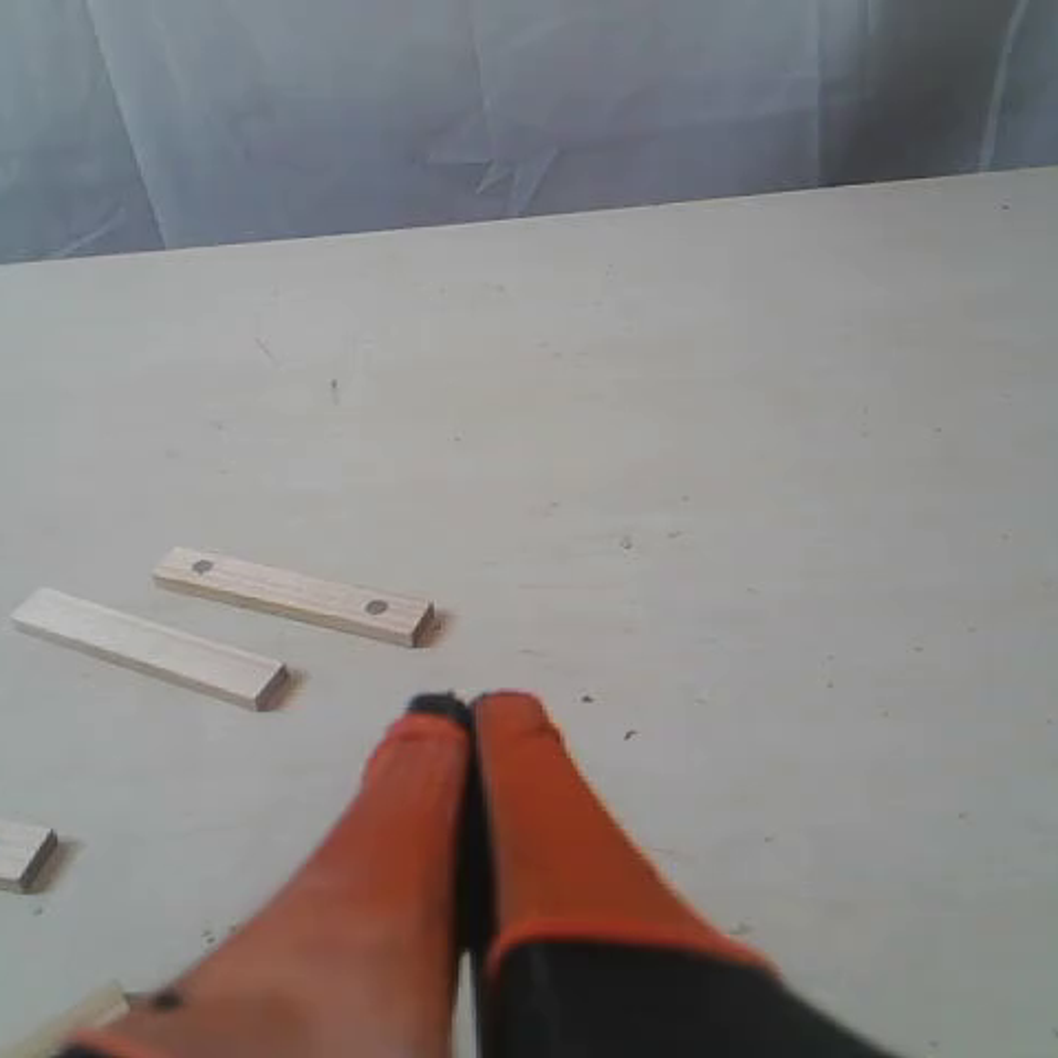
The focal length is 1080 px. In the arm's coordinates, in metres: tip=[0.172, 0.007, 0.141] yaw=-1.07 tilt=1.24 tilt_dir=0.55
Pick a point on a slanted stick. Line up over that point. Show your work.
Slanted stick: pixel (67, 1026)
Where the gripper would land: below the image
Gap right in the image ≈ -0.122 m
Gap up in the image ≈ 0.053 m
Image right, in the arm's axes = (cos(yaw), sin(yaw)) = (cos(-1.07), sin(-1.07)) = (0.480, -0.877)
Image up, in the arm's axes = (-sin(yaw), cos(yaw)) = (0.877, 0.480)
Move = gap right × image right + gap up × image up = -0.122 × (0.480, -0.877) + 0.053 × (0.877, 0.480) = (-0.012, 0.132) m
Target = tip + move = (0.172, 0.007) + (-0.012, 0.132) = (0.160, 0.139) m
Length of the move = √((-0.012)² + 0.132²) = 0.133 m
Lined up already (within 0.02 m)? 0.133 ≥ 0.02, so no
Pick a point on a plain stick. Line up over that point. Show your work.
Plain stick: pixel (148, 649)
Where the gripper would land: below the image
Gap right in the image ≈ -0.134 m
Gap up in the image ≈ 0.184 m
Image right, in the arm's axes = (cos(yaw), sin(yaw)) = (cos(-1.07), sin(-1.07)) = (0.480, -0.877)
Image up, in the arm's axes = (-sin(yaw), cos(yaw)) = (0.877, 0.480)
Move = gap right × image right + gap up × image up = -0.134 × (0.480, -0.877) + 0.184 × (0.877, 0.480) = (0.097, 0.206) m
Target = tip + move = (0.172, 0.007) + (0.097, 0.206) = (0.269, 0.213) m
Length of the move = √(0.097² + 0.206²) = 0.228 m
Lined up already (within 0.02 m)? 0.228 ≥ 0.02, so no
